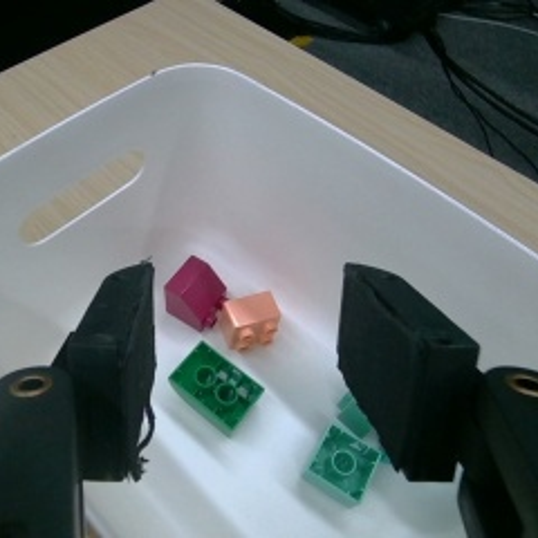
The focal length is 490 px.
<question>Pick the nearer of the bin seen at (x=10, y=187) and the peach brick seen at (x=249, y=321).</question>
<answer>Going with the bin.</answer>
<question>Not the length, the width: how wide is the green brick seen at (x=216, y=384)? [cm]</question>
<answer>The green brick seen at (x=216, y=384): about 3.2 cm.</answer>
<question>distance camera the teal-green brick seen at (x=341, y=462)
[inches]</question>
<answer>10.8 in, roughly.</answer>
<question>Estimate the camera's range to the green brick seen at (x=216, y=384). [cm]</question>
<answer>About 28.5 cm.</answer>
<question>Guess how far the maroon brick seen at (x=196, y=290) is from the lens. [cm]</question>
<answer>I'd say 31.0 cm.</answer>
